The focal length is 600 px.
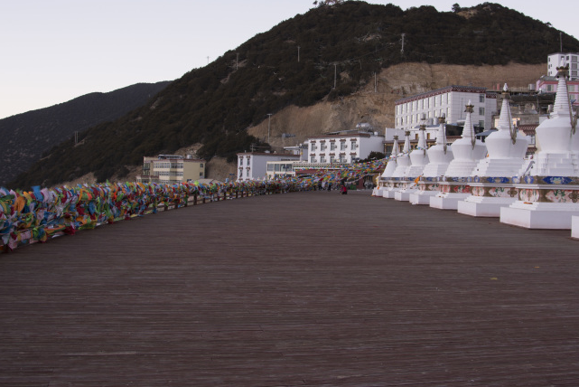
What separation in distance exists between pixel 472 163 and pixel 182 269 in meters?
15.6

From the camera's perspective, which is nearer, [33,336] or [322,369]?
[322,369]

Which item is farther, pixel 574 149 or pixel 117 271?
pixel 574 149

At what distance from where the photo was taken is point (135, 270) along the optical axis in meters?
7.64

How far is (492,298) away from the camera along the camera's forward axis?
5816 millimetres

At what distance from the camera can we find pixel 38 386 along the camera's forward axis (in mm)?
3525

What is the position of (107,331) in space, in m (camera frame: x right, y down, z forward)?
(-1.37, 1.04, 4.69)

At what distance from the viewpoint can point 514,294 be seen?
6.03m

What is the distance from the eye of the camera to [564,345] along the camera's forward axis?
426 centimetres

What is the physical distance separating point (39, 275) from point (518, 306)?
5.37 m

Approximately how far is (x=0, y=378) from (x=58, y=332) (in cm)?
102

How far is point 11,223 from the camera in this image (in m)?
9.23

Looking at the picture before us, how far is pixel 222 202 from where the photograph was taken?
1099 inches

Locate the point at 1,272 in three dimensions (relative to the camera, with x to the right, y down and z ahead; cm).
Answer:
(-347, 94, 749)

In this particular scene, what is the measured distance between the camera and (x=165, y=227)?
46.5 ft

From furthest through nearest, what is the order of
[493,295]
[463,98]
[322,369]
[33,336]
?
[463,98]
[493,295]
[33,336]
[322,369]

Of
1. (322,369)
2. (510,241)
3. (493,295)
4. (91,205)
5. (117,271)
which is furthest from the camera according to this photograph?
(91,205)

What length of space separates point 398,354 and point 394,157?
1287 inches

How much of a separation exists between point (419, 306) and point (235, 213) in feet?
47.0

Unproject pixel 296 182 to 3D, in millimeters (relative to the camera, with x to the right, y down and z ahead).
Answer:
(676, -1017, 52620)

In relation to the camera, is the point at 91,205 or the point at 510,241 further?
the point at 91,205

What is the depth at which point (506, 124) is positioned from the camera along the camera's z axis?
1825 cm

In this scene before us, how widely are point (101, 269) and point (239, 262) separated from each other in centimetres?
178
